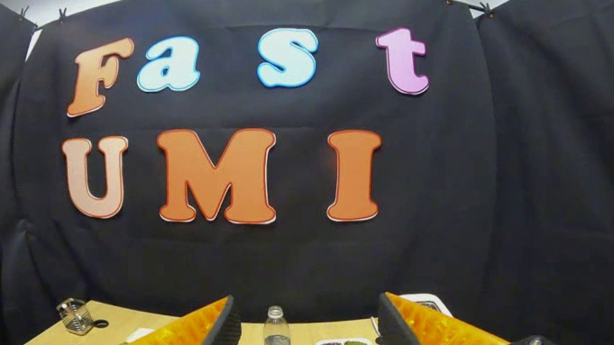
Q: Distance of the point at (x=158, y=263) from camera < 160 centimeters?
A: Yes
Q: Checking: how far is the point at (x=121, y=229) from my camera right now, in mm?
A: Around 713 millimeters
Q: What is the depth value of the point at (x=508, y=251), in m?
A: Around 0.75 meters
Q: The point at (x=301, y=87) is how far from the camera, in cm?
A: Around 80 centimeters
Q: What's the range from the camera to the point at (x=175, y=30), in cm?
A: Around 76 centimeters
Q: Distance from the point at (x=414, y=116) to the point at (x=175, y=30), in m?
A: Around 0.84 meters
